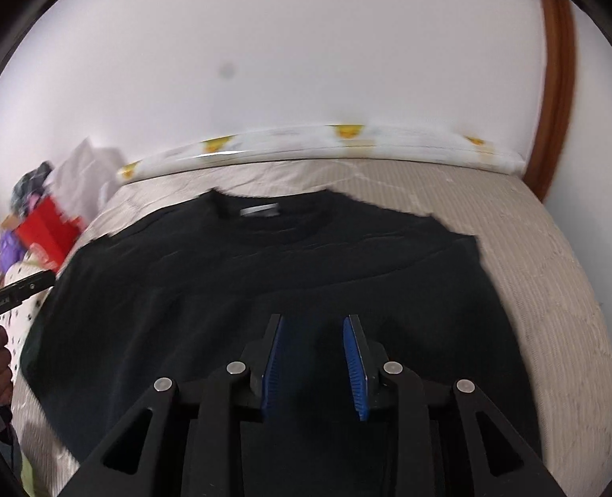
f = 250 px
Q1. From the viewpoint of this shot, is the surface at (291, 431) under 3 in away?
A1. Nope.

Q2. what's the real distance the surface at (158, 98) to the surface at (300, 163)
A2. 14 in.

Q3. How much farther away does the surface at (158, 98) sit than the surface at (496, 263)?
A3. 6 in.

